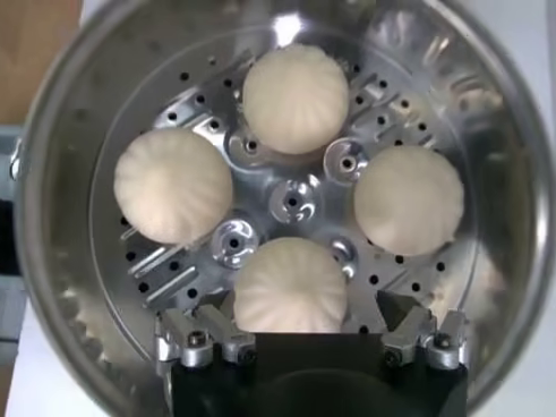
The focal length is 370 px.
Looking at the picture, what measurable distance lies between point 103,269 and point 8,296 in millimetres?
787

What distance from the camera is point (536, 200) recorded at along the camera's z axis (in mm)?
200

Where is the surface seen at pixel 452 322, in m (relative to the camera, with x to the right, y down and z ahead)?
(0.077, 0.050, 0.161)

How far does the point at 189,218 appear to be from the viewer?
9.08 inches

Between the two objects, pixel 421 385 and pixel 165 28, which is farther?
pixel 165 28

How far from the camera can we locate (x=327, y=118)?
9.73 inches

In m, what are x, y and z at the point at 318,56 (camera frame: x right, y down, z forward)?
(0.027, -0.102, 0.249)

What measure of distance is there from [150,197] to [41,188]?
56mm

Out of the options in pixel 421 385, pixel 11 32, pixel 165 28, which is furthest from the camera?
pixel 11 32

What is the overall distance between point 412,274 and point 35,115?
252 millimetres

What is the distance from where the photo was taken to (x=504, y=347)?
0.19 meters

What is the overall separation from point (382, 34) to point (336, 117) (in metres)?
0.08

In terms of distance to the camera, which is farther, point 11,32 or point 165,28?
point 11,32

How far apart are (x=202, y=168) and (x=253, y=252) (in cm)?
6.9

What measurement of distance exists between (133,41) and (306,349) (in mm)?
214

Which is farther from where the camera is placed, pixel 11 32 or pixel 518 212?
pixel 11 32

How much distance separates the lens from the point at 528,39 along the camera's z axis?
0.47 m

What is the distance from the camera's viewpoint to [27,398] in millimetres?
375

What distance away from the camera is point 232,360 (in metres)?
0.14

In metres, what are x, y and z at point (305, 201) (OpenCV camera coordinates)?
(0.020, -0.005, 0.269)

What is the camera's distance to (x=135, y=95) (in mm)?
272

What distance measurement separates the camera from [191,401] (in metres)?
0.12

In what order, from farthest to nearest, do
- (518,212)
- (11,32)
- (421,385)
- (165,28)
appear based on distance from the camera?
(11,32), (165,28), (518,212), (421,385)
